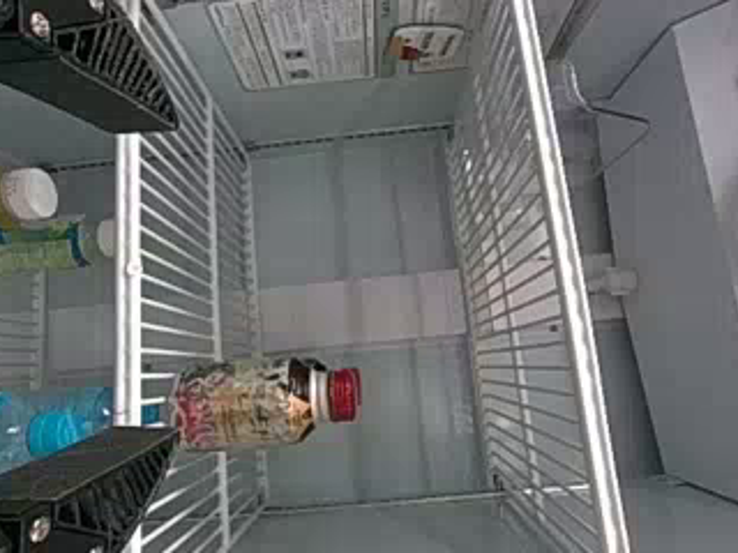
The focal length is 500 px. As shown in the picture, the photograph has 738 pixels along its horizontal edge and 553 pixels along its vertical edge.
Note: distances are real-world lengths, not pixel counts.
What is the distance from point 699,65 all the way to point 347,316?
46.0 centimetres

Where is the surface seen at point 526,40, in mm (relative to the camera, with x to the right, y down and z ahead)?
(107, -161, 339)

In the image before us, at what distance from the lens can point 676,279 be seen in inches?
20.78

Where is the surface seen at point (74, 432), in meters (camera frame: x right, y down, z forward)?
(-0.216, 0.114, 0.361)

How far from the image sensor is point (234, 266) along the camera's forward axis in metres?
0.637

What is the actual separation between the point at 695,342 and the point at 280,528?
475mm

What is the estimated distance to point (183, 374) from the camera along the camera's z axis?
0.364 meters

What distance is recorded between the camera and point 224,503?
464mm

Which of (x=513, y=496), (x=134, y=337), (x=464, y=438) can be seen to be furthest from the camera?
(x=464, y=438)

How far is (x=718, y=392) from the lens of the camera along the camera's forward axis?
483mm

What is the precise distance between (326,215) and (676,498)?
1.693 ft

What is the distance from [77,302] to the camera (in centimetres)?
66.6

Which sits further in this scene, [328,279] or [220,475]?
[328,279]

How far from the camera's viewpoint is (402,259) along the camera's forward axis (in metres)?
0.679

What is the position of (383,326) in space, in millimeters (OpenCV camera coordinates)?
(19, 63, 644)

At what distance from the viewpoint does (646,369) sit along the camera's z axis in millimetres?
601

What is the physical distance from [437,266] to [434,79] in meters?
0.239

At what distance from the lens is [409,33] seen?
0.465m

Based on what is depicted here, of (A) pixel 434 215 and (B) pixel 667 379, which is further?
(A) pixel 434 215

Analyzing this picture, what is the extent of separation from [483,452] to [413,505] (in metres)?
0.116

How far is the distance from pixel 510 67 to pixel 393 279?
0.320 metres

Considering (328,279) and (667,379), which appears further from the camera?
(328,279)

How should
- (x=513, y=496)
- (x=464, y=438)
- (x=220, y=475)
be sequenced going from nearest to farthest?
(x=220, y=475), (x=513, y=496), (x=464, y=438)
